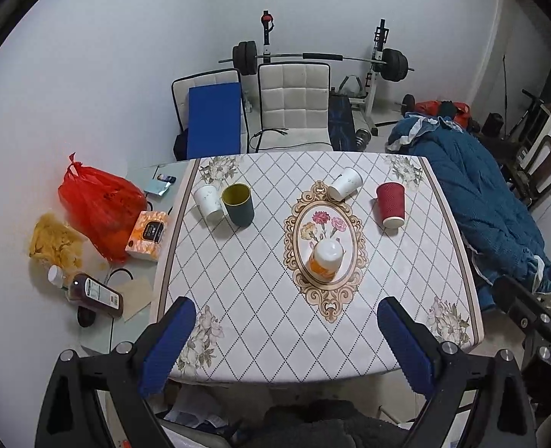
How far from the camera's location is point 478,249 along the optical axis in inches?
35.75

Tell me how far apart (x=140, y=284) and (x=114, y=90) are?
715 mm

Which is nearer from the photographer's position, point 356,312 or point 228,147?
point 356,312

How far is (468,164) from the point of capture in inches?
46.35

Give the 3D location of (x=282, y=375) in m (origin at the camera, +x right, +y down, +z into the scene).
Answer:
(0.013, 0.315, 0.414)

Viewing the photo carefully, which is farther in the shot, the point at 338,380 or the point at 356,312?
the point at 356,312

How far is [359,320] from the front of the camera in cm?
46.7

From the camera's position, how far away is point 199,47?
133.0cm

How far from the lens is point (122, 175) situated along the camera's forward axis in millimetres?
762

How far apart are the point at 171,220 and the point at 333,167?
1.727 feet

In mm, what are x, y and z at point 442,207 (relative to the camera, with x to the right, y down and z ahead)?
(539, -59, 613)

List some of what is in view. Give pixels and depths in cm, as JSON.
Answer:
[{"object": "table", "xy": [245, 315], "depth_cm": 49.3}, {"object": "red bag", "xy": [100, 210], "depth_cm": 50.4}, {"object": "tissue box", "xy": [148, 235], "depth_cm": 56.0}, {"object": "red ribbed cup", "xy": [390, 204], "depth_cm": 55.8}, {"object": "white cup", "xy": [207, 203], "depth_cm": 59.7}, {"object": "bottle", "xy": [94, 296], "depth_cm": 39.9}]

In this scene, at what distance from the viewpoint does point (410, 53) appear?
1.590m

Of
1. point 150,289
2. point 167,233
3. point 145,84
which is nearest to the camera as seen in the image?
point 150,289

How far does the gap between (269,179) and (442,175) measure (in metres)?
1.209

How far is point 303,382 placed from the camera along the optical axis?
402 mm

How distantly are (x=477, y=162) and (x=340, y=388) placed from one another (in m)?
1.696

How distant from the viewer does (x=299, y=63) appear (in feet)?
3.384
